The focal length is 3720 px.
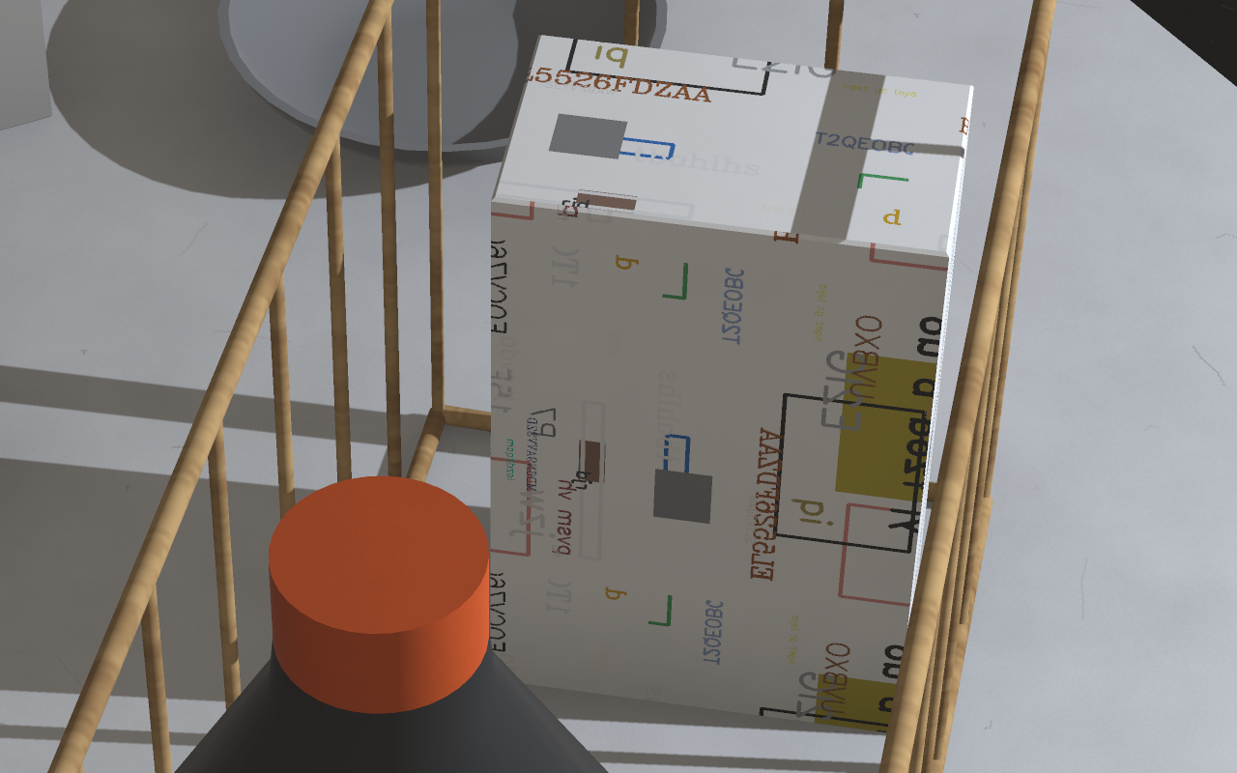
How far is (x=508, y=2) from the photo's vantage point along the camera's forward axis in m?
1.10

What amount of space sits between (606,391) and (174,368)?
19.0cm

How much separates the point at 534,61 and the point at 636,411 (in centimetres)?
8.2

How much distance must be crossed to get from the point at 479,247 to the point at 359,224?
3.5 centimetres

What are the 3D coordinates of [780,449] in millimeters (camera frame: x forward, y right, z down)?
(839, 37, 14)

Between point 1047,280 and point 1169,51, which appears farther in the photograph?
point 1169,51

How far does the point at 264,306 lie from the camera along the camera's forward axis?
74.6 centimetres

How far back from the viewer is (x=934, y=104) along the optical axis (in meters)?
0.83

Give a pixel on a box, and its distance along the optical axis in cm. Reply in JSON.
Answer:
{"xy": [717, 375], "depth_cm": 82.7}

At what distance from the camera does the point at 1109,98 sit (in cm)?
108.0

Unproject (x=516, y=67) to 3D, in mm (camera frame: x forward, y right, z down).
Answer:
(1078, -30, -93)

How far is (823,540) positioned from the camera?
0.86m

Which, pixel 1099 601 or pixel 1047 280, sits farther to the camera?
pixel 1047 280

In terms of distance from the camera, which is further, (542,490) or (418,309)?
(418,309)

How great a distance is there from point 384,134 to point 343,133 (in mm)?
170

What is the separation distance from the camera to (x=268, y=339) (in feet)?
3.27

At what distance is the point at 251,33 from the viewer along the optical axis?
3.490 feet

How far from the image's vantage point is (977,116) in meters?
1.07
